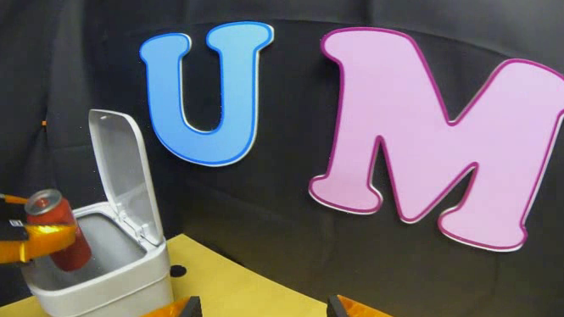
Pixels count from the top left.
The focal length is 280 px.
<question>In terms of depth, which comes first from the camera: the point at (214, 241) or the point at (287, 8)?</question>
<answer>The point at (287, 8), by the look of it.</answer>
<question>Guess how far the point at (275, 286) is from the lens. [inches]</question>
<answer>26.2 in from the camera.</answer>
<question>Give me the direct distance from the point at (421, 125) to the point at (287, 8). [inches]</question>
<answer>They're about 11.4 in apart.</answer>
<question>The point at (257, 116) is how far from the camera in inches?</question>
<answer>18.6 in, roughly.</answer>
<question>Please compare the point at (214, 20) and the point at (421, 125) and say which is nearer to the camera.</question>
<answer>The closer one is the point at (421, 125).</answer>
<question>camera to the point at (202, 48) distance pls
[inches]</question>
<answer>About 18.6 in from the camera.</answer>
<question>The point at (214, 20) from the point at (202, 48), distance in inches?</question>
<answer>I get 2.7 in.</answer>
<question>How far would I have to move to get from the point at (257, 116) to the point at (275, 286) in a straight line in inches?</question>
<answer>The distance is about 20.5 in.</answer>
